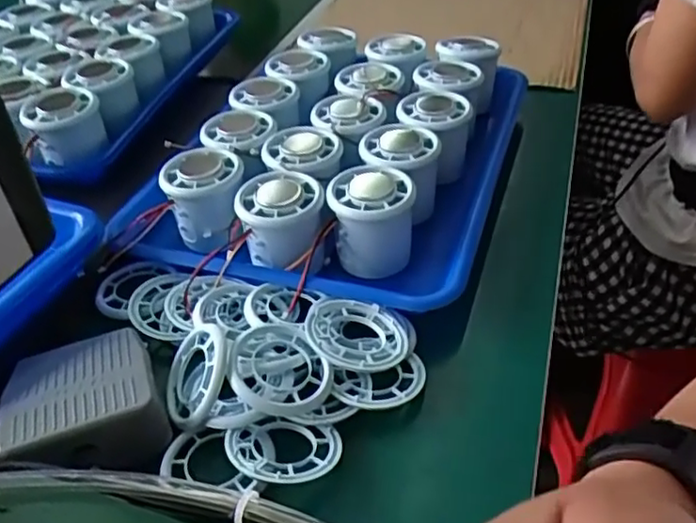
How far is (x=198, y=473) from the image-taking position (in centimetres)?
32.1

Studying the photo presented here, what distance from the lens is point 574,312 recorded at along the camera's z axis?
809 millimetres

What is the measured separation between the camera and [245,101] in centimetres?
51.5

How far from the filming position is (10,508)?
10.62 inches

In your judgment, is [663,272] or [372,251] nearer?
[372,251]

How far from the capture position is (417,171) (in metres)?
0.436

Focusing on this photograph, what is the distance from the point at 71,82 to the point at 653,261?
61.0 cm

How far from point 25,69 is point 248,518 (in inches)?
18.03

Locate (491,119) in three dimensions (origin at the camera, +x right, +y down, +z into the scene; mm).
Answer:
(142, -141, 641)

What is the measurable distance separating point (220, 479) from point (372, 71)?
358mm

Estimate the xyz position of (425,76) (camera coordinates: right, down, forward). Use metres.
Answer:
(0.063, -0.150, 0.525)

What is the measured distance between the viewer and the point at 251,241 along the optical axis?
1.364ft

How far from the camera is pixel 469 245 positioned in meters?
0.430

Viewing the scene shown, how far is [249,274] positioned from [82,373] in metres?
0.114

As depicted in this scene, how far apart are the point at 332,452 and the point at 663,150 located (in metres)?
0.620

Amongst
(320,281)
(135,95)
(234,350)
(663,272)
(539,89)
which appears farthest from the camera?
(663,272)

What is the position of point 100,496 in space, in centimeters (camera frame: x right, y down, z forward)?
(-10.3, 9.8, 26.9)

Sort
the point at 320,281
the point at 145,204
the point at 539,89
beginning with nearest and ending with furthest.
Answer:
the point at 320,281 < the point at 145,204 < the point at 539,89

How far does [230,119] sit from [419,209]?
0.157 meters

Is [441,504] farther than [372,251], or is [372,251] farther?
[372,251]

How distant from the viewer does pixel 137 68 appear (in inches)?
21.57

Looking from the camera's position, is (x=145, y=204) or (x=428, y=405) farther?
(x=145, y=204)

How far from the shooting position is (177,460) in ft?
1.074
